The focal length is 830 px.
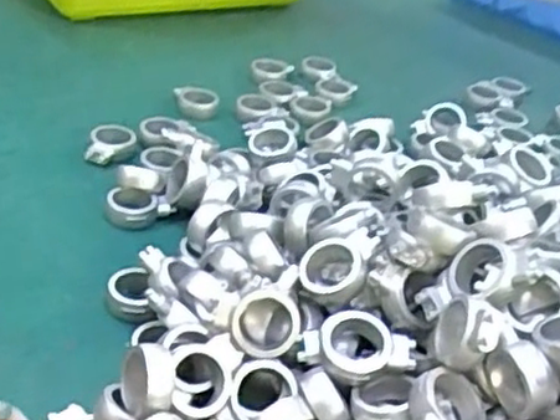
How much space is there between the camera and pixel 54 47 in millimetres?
565

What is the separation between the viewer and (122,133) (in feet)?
1.520

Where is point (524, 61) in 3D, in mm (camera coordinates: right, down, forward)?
(200, -121, 683)

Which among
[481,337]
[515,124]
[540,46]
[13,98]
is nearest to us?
[481,337]

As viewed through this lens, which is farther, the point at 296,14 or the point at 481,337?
the point at 296,14

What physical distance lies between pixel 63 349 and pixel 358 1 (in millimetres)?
474

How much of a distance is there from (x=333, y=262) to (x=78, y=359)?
0.113 metres

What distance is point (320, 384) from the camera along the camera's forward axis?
0.299m

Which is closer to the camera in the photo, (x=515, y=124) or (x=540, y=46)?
(x=515, y=124)

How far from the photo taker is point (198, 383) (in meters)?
0.301

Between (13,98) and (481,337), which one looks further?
(13,98)

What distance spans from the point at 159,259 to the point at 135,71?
0.768ft

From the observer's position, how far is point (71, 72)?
0.536 metres

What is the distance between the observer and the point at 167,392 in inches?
11.16

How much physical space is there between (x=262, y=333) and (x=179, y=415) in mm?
47

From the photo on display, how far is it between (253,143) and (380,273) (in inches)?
6.09

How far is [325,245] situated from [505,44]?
0.450 meters

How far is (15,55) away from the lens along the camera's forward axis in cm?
54.2

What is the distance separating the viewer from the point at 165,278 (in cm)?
35.1

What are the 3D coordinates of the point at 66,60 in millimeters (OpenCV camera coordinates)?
(-142, -99, 549)

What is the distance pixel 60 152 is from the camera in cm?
45.8

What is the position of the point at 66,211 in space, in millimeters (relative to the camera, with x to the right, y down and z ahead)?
(-106, 1, 410)

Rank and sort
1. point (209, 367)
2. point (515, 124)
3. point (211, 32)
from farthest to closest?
point (211, 32), point (515, 124), point (209, 367)
